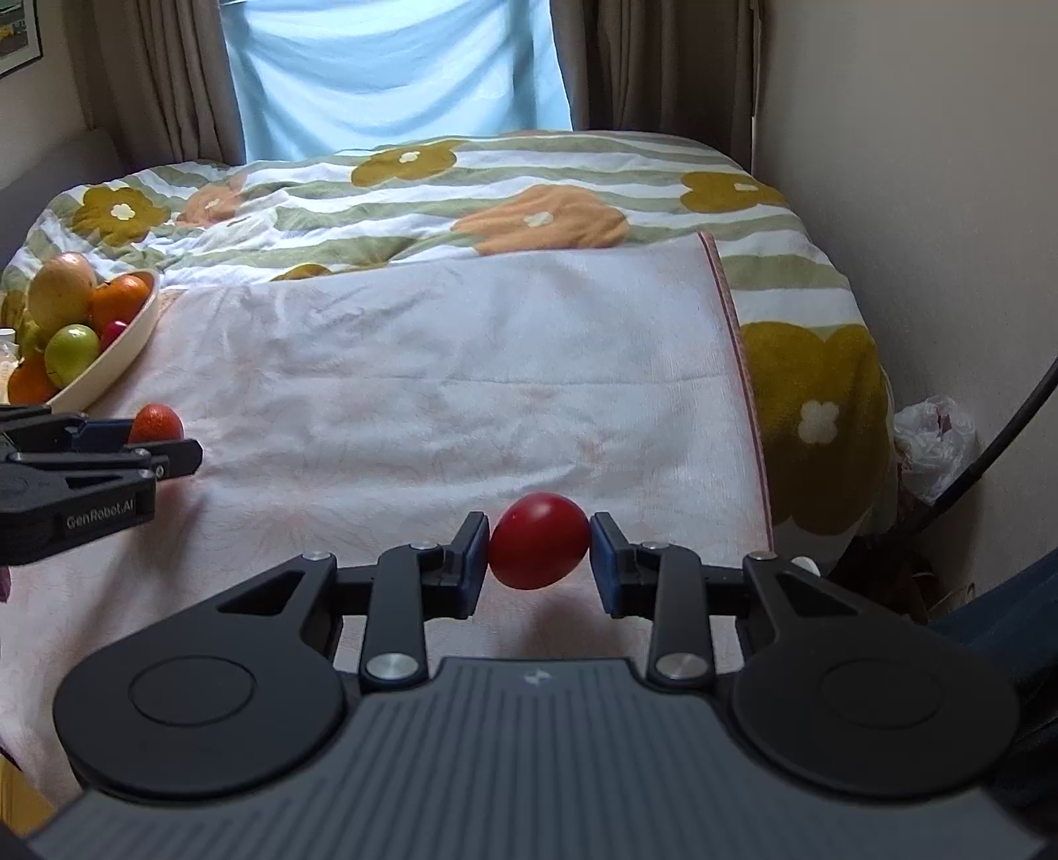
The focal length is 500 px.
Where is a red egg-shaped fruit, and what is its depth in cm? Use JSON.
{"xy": [539, 546], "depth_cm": 13.3}
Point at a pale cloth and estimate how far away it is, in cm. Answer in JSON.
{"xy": [431, 398], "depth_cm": 24.9}
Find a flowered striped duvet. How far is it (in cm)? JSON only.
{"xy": [463, 198], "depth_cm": 87.4}
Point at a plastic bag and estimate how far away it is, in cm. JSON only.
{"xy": [933, 442], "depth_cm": 50.8}
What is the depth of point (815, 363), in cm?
48.0
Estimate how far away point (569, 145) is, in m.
1.011
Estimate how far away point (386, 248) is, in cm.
77.8
